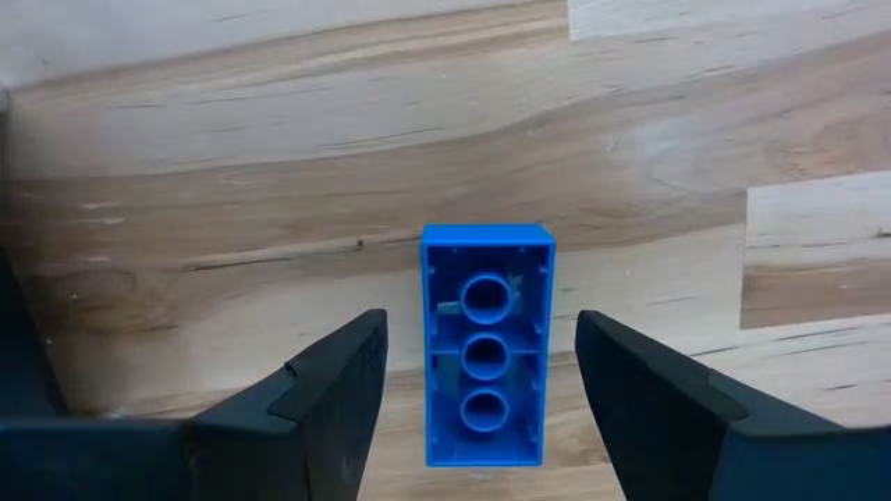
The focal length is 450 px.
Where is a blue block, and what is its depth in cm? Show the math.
Location: (487, 262)
Opposite edges: (425, 345), (547, 345)
Apparent span = 547 − 425 = 122 px
Real span ≈ 3.0 cm
Distance from the camera = focal length × real span ÷ apparent span = 450 × 3.0 ÷ 122 = 11.1 cm
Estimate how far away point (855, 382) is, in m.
0.144
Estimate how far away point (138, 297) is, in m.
0.136
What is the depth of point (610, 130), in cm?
12.2
